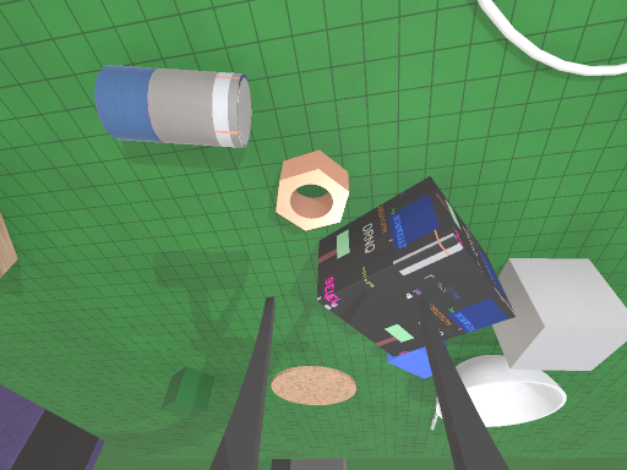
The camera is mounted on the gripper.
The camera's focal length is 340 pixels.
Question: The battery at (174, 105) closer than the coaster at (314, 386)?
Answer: yes

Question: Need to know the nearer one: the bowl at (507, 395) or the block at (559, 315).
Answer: the block

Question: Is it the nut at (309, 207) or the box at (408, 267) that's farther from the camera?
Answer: the nut

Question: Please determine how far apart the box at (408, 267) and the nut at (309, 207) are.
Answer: around 6.9 centimetres

